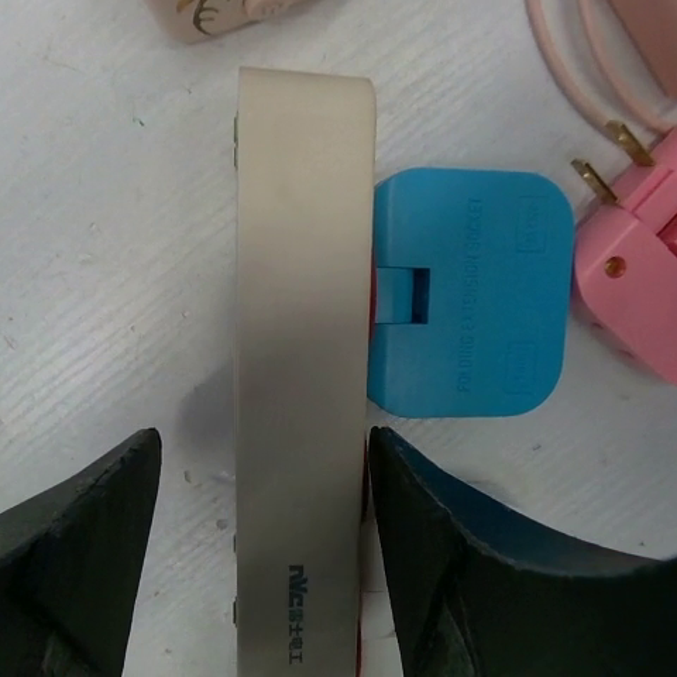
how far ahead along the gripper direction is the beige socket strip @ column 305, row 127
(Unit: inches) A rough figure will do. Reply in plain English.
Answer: To be level with the beige socket strip @ column 305, row 127, the gripper must still advance 1in.
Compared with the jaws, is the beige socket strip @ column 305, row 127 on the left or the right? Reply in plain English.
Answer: To reach the beige socket strip @ column 305, row 127, the hand has to go right.
